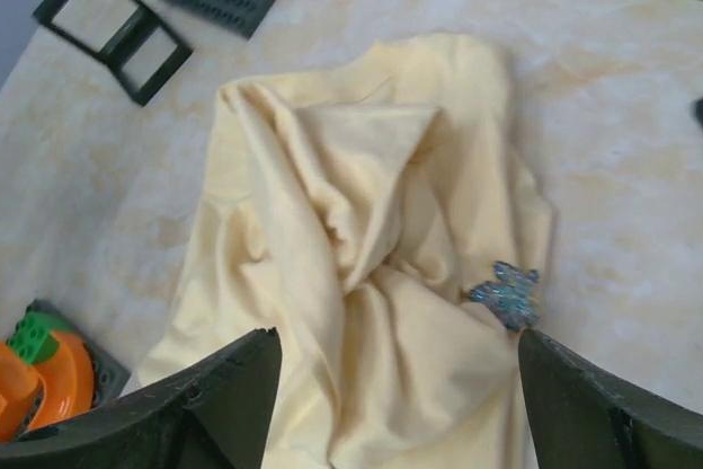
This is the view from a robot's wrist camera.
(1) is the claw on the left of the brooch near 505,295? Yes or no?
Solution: yes
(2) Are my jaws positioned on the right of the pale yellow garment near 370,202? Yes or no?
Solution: yes
